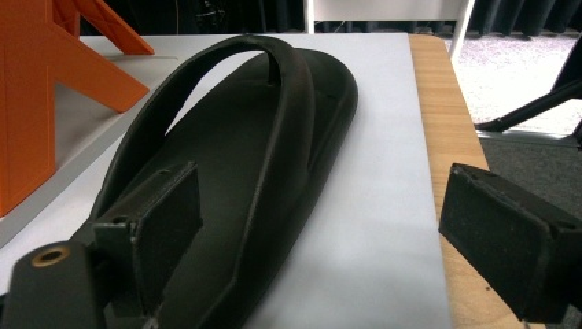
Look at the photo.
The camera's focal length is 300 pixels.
Input: What depth does the camera see the spot at pixel (168, 269) at in mm? No need to be exact.
Output: 75 mm
Input: how far apart the spot at pixel (187, 124) and the spot at pixel (312, 257)
In mm, please. No need to be exact.
Output: 126 mm
Input: Based on this photo, what's the distance between the spot at pixel (164, 130) and the spot at pixel (505, 66) in mm? No need to be exact.
Output: 1895 mm
Input: Which of these is closer to the viewer: the spot at pixel (187, 124) or the spot at pixel (321, 155)?
Output: The spot at pixel (321, 155)
Input: Is the spot at pixel (312, 257) at less than 280 mm from the camera?
Output: Yep
Input: Depth estimate for the spot at pixel (505, 66), please. In mm, please. No need to be exact.
Output: 1556 mm
Input: How far away from the viewer does the spot at pixel (463, 252) sit in mm? No need to be exact.
Output: 87 mm
Input: From the camera, how far is the spot at pixel (164, 130) in mm? No need to be exact.
Output: 183 mm
